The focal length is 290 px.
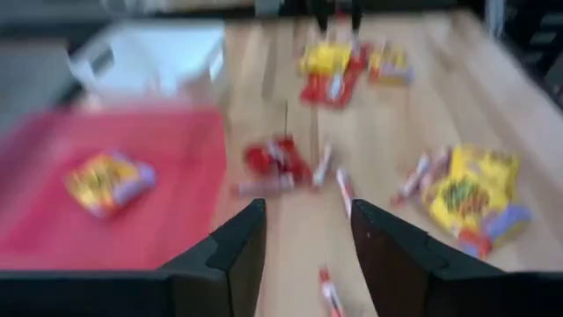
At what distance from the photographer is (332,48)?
1.614 ft

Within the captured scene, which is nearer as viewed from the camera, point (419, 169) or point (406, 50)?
point (419, 169)

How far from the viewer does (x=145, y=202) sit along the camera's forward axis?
33.4 cm

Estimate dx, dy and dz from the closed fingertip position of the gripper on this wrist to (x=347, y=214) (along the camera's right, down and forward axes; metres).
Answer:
(0.057, 0.037, 0.189)

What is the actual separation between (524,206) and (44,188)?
21.94 inches

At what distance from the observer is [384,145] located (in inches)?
14.27

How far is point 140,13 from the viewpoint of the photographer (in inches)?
26.18

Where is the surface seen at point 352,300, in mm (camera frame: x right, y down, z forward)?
(60, 122, 249)

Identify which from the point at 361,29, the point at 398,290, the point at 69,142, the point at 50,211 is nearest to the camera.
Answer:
the point at 398,290

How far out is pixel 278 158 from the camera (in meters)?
0.334

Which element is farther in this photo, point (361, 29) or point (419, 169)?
point (361, 29)

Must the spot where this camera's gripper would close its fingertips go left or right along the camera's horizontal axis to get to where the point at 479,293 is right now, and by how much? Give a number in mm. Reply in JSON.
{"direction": "right", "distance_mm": 21}

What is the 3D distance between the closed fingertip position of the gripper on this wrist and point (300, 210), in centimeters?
20.4

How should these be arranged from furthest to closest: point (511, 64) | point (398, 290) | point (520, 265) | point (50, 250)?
point (511, 64)
point (50, 250)
point (520, 265)
point (398, 290)

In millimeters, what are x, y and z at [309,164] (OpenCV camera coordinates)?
(31, 4, 353)

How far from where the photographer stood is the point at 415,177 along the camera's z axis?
31.4 cm

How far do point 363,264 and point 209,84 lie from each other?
0.362m

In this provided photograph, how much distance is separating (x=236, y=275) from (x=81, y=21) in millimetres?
3891

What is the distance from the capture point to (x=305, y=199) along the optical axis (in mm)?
319

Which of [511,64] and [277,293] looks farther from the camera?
[511,64]

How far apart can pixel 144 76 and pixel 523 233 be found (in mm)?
569

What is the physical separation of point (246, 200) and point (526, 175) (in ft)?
1.034

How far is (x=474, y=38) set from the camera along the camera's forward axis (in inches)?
20.25

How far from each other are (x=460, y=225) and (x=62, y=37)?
3.638 metres

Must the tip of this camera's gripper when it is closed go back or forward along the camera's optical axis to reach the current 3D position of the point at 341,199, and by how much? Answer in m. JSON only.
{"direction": "forward", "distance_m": 0.206}

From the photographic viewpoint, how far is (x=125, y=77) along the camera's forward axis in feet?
1.576

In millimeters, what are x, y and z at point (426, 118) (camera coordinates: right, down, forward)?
(195, -59, 389)
